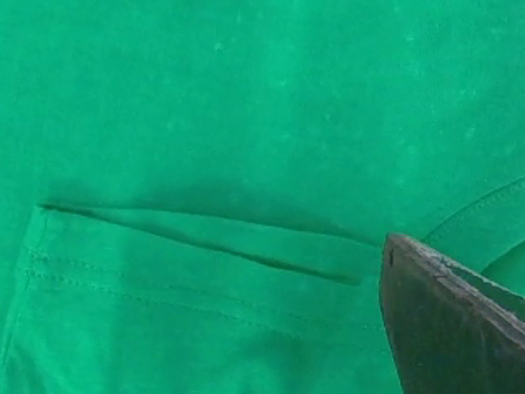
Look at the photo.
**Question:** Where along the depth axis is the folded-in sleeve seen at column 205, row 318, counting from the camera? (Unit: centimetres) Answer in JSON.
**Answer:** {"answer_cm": 23.2}

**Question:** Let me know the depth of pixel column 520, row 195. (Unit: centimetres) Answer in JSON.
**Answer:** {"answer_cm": 24.5}

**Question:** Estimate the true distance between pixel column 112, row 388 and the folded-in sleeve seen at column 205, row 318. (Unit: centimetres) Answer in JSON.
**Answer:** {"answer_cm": 3.7}

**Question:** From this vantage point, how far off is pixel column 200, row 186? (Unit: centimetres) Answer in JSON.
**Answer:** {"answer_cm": 23.4}

